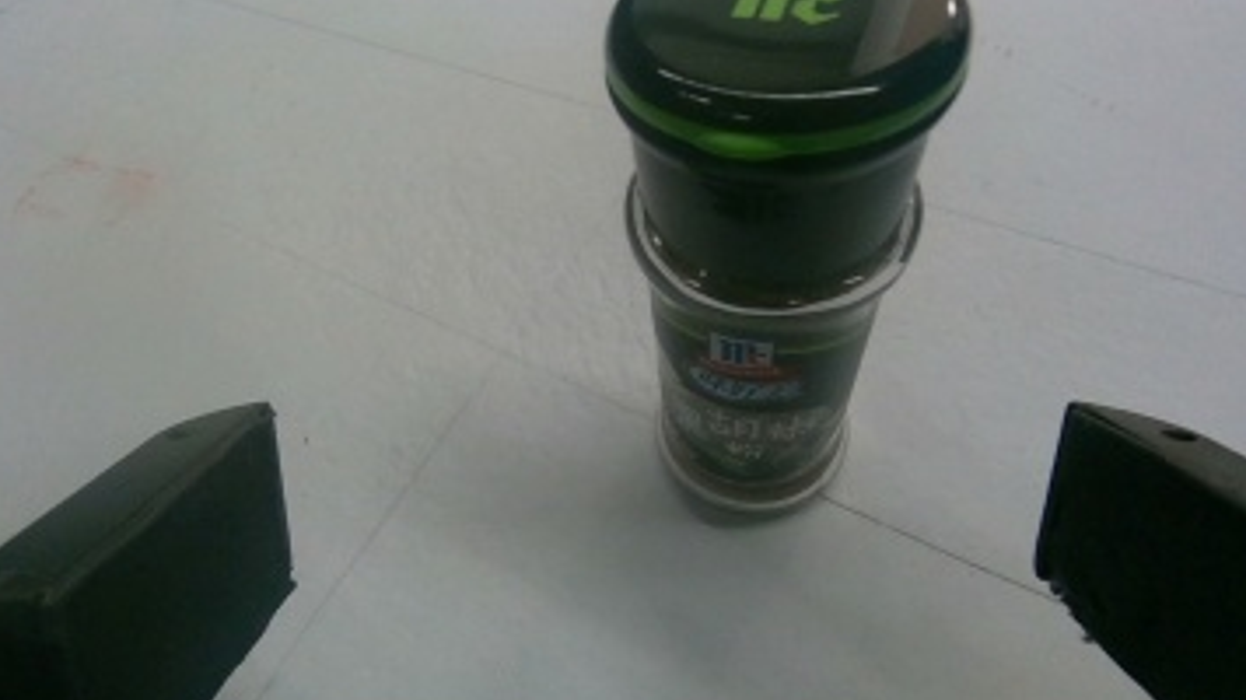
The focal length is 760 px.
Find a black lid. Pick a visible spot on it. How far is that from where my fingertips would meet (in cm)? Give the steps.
Where the fingertips would meet: at (650, 425), depth ≈ 11.2 cm
Black lid: at (775, 61), depth ≈ 8.1 cm
Ahead = object depth - fingertip depth = 8.1 - 11.2 = -3.1 cm
Right of the fingertips ≈ 1.1 cm
Down from the fingertips ≈ -4.0 cm
Distance = √(ahead² + right² + down²) = √((-3.1)² + 1.1² + (-4.0)²) = 5.2 cm
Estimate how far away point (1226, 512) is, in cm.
6.9
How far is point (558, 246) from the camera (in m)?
0.218
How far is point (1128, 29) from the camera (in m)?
0.234
